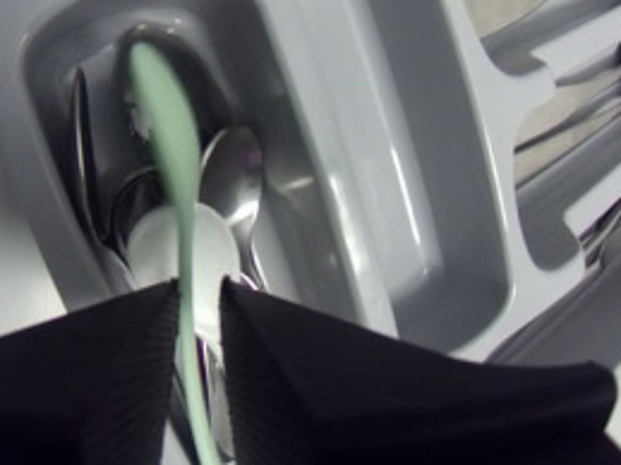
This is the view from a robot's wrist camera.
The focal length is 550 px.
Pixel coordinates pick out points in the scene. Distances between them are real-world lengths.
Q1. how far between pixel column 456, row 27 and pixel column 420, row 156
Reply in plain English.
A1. The Euclidean distance from pixel column 456, row 27 to pixel column 420, row 156 measures 4.6 cm.

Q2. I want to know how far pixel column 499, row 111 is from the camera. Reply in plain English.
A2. In this image, the depth of pixel column 499, row 111 is roughly 14.9 cm.

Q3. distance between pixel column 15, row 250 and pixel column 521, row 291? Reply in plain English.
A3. The 3D distance between pixel column 15, row 250 and pixel column 521, row 291 comes to 15.3 cm.

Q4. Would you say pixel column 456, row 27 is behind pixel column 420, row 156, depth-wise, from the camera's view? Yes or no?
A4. No

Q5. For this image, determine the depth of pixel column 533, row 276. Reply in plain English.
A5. The depth of pixel column 533, row 276 is 16.7 cm.

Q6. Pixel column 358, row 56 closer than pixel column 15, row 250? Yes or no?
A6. No

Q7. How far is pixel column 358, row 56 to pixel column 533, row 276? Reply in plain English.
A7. The distance of pixel column 358, row 56 from pixel column 533, row 276 is about 9.0 cm.

